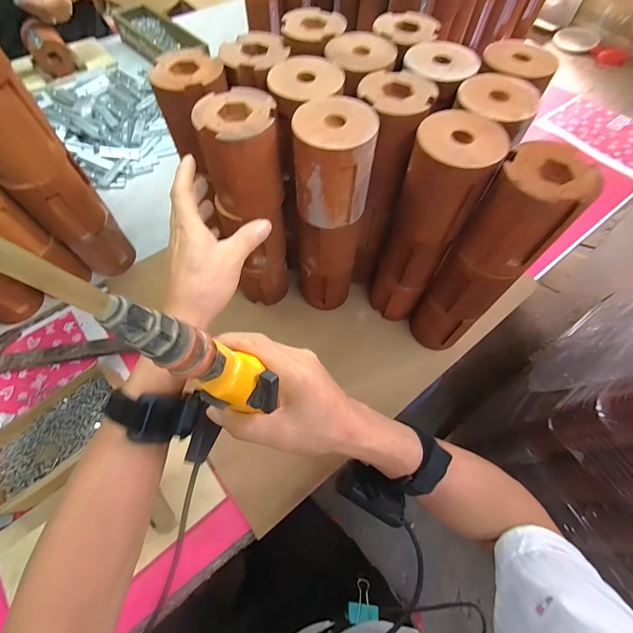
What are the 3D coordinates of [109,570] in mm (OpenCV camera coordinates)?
(-139, 171, 220)

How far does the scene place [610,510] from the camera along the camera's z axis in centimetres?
52.7

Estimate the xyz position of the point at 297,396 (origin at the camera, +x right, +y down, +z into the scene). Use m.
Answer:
(-0.013, 0.056, 0.229)

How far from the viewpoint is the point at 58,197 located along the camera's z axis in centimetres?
42.0

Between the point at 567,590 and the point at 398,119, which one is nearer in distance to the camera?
the point at 567,590

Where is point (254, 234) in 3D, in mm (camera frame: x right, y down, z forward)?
(-58, -77, 306)

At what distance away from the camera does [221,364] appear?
0.188 m

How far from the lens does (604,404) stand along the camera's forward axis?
1.576 ft

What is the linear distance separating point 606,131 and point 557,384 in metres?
0.633

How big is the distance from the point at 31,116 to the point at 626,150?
1.089 meters

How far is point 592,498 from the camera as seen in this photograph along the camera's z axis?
0.551 metres

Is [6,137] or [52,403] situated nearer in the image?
[6,137]

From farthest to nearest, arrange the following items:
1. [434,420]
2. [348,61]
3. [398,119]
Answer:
[434,420] → [348,61] → [398,119]

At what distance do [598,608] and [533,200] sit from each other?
0.979 feet

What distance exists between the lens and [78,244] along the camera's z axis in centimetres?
49.7

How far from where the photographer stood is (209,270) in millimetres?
273

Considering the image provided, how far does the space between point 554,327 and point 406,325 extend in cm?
108.7

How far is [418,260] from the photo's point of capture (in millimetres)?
409

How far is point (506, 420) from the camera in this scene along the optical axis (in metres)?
0.791

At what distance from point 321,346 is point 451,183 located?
1.028 feet

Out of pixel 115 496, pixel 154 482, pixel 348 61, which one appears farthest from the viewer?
pixel 348 61

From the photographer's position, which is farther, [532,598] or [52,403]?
[52,403]

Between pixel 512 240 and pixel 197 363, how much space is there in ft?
0.950
